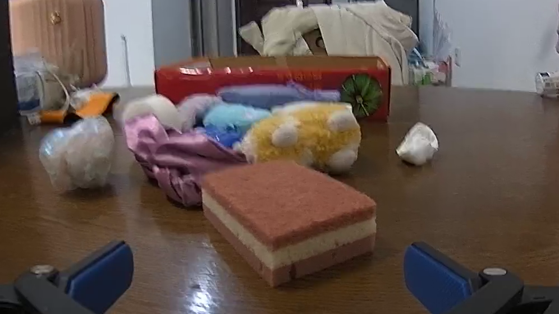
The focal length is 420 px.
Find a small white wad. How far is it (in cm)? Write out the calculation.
Location: (417, 143)
Endpoints: (404, 135), (433, 156)
Span in the image = sqrt((433 - 404)^2 + (156 - 135)^2) = 36 px
Actual span: about 3.4 cm
Distance = focal length * actual span / span in the image = 420 * 3.4 / 36 = 39.7 cm
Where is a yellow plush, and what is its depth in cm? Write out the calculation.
Location: (302, 134)
Endpoints: (251, 125), (361, 142)
Span in the image = sqrt((361 - 251)^2 + (142 - 125)^2) = 111 px
Actual span: about 9.2 cm
Distance = focal length * actual span / span in the image = 420 * 9.2 / 111 = 34.8 cm
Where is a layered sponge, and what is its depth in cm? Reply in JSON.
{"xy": [288, 219], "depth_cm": 20.9}
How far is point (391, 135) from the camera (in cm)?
46.4
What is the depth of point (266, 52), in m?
1.362
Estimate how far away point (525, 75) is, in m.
1.077
